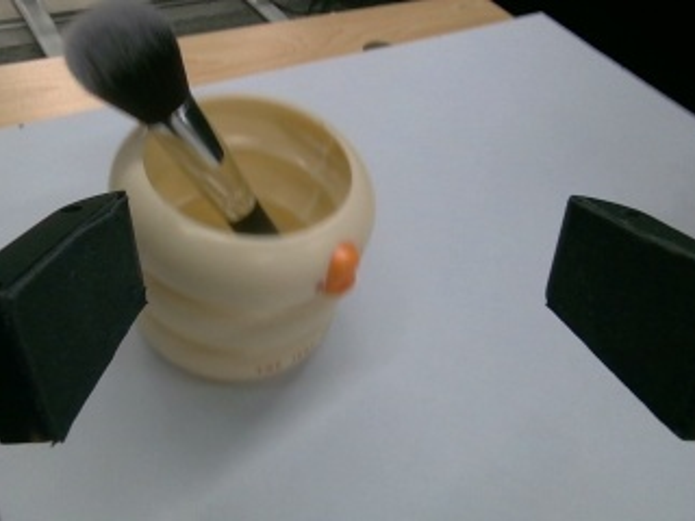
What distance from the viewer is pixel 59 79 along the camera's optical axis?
34.7 cm

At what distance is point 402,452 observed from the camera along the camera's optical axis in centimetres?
22.5

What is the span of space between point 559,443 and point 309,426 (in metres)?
0.133

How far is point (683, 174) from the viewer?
45.7cm

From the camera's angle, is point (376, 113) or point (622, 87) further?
point (622, 87)

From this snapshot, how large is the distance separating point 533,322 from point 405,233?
0.316 feet

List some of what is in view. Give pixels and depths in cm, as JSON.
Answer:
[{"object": "makeup brush", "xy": [157, 103], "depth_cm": 14.7}]

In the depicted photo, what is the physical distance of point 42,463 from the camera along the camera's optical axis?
0.591 ft

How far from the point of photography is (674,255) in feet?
0.235

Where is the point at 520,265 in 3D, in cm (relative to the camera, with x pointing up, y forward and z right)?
(-0.4, 32.5, 11.6)

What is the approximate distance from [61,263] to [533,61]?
565 mm

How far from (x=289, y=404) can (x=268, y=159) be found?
11.7cm

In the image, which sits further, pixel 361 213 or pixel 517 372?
pixel 517 372

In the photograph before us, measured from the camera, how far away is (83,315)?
0.072 m

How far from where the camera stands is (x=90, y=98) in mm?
341

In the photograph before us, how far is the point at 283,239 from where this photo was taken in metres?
0.155

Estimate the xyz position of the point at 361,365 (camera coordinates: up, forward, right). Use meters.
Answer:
(-0.055, 0.247, 0.007)

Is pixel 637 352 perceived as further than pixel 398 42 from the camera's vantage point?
No
